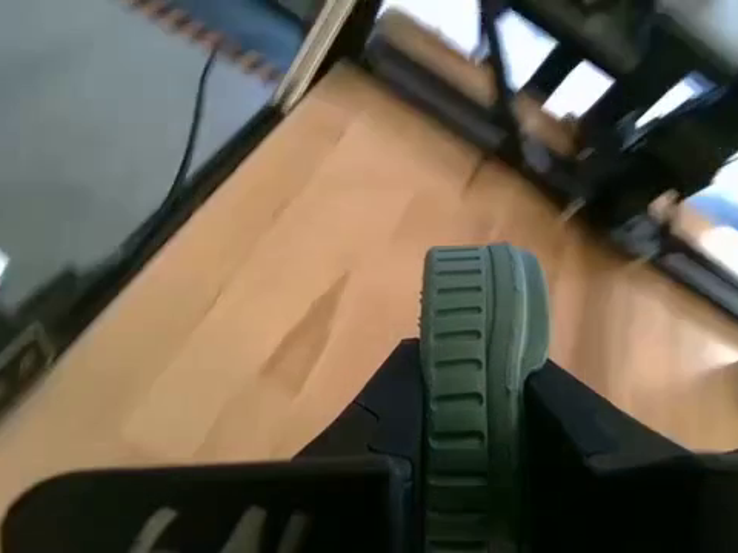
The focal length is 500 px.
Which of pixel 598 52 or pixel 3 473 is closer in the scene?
pixel 3 473

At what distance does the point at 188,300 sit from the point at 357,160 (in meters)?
0.21

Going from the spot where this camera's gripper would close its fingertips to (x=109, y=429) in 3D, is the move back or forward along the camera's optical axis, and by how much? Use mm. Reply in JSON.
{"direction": "forward", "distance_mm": 193}

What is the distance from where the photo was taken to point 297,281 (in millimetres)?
394

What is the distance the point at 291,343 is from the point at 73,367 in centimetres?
13.1

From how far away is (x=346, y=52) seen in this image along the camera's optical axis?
0.54 meters

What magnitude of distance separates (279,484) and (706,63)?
2.756 ft

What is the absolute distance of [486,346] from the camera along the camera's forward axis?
87 mm

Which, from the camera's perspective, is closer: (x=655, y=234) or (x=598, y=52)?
(x=655, y=234)

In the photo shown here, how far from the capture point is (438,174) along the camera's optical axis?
1.712 feet

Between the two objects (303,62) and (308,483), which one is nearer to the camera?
(308,483)

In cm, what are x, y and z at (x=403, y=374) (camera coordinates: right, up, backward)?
(0.6, -1.7, -8.6)

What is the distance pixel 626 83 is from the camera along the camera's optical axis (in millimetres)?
708

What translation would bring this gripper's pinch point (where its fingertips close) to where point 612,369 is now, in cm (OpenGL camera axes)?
(22.2, -7.5, -36.8)

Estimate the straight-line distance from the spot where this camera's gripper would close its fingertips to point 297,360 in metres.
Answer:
0.27

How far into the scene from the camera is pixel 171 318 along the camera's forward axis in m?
0.34

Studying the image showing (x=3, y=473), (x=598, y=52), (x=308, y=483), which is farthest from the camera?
(x=598, y=52)

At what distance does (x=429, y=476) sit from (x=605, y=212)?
552 millimetres

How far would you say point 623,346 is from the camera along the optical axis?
19.60 inches

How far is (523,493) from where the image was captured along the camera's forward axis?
0.08m

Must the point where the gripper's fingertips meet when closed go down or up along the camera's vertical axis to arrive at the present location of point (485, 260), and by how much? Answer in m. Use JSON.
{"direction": "up", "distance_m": 0.022}

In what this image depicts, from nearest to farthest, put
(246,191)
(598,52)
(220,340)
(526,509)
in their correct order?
(526,509), (220,340), (246,191), (598,52)

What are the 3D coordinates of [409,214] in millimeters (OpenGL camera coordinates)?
(40, 60, -477)

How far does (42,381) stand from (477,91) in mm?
517

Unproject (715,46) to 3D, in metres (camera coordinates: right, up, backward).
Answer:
(0.489, 0.326, -0.650)

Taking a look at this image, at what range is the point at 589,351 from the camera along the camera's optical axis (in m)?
0.48

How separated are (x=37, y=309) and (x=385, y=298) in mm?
232
